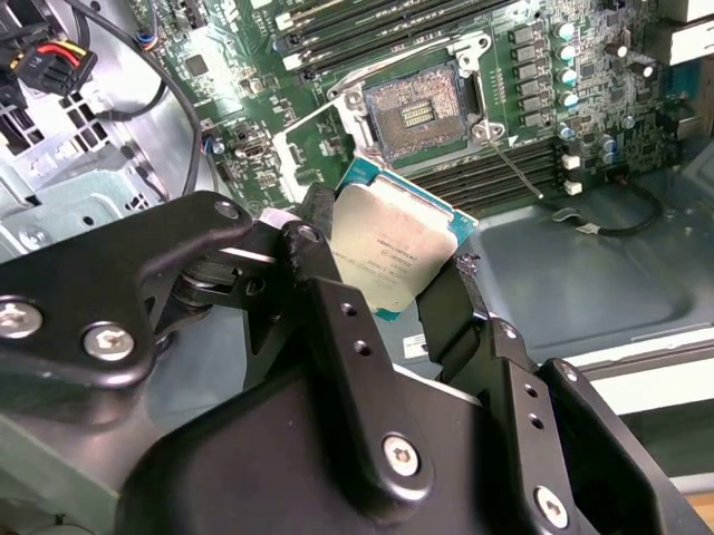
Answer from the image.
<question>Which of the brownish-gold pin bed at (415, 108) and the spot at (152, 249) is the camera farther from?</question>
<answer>That would be the brownish-gold pin bed at (415, 108).</answer>
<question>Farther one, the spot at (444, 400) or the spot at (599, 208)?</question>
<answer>The spot at (599, 208), it's more distant.</answer>
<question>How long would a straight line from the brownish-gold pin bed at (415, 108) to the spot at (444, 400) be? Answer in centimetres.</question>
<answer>I get 23.2 cm.</answer>
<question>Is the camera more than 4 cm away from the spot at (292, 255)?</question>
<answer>Yes.</answer>
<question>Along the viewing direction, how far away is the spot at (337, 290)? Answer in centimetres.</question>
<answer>Roughly 9.1 cm.</answer>
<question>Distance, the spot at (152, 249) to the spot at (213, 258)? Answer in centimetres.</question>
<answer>The distance is about 2.0 cm.</answer>
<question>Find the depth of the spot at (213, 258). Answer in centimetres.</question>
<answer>It's roughly 10.0 cm from the lens.</answer>
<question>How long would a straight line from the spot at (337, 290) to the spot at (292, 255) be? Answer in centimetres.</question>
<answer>roughly 1.7 cm</answer>
